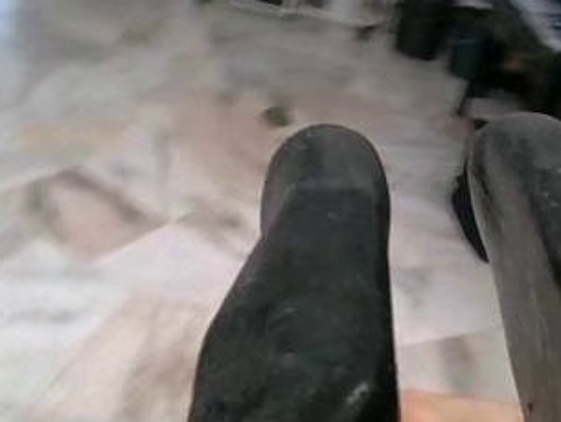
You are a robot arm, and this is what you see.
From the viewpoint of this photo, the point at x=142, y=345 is 138.3 cm away.
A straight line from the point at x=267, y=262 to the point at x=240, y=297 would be 0.4 cm long.
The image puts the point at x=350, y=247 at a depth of 6.7 cm.
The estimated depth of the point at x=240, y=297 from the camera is 6.5 cm.
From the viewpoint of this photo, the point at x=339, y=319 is 6.1 cm away.
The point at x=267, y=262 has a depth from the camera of 6.6 cm.
